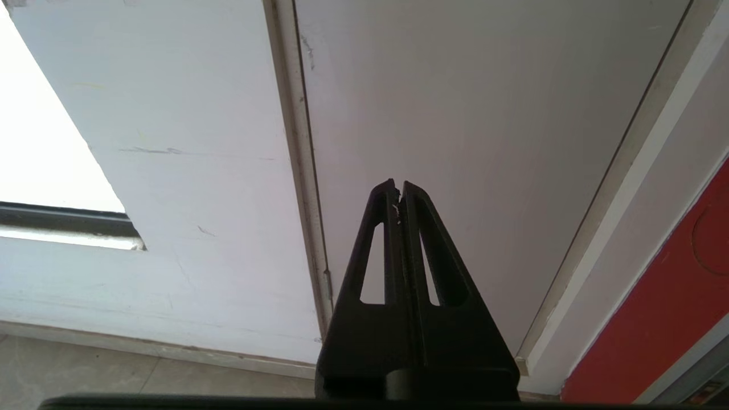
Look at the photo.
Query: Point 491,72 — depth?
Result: 53.8 centimeters.
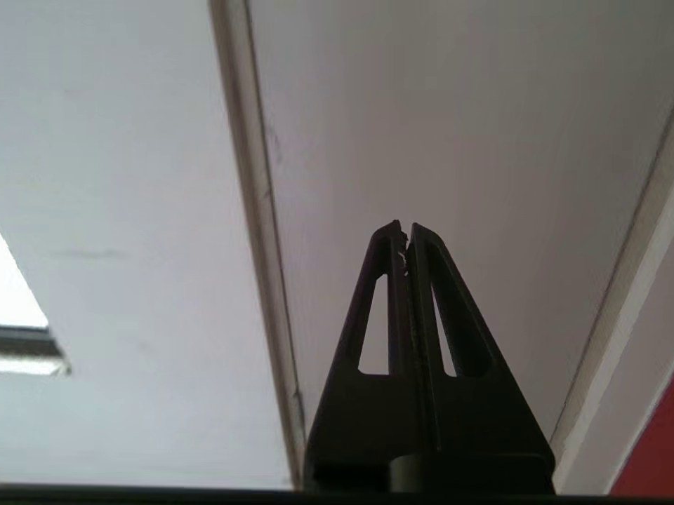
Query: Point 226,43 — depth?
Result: 54.4 centimeters.
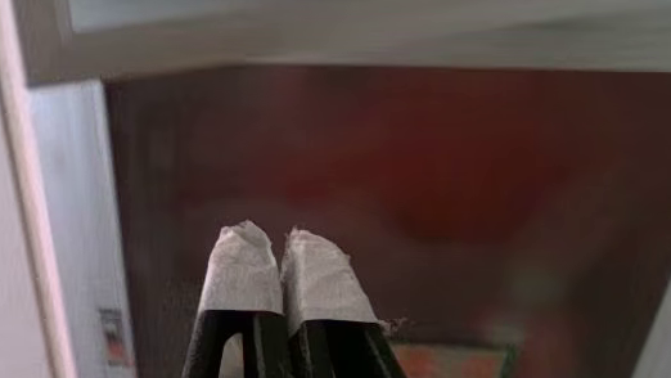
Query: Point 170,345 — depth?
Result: 89.1 centimeters.
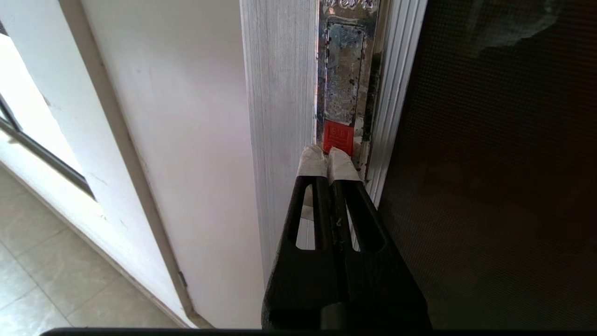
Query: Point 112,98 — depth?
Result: 64.6 centimeters.
